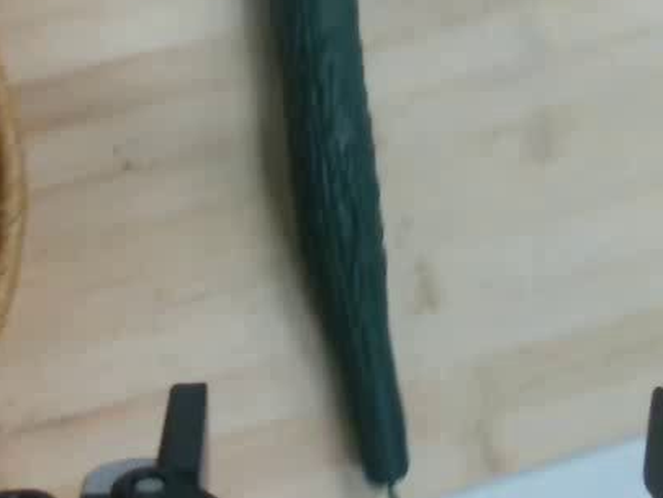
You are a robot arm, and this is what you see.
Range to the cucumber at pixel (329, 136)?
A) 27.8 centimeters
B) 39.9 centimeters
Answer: B
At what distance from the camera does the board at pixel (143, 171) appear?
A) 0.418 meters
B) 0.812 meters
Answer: A
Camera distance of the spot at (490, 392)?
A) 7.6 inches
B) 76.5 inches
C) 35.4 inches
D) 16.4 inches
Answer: D
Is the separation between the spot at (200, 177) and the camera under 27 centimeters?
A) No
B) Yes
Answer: A
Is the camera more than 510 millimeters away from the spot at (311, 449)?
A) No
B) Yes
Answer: A
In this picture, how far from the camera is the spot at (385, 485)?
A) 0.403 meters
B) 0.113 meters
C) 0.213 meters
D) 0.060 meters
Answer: A
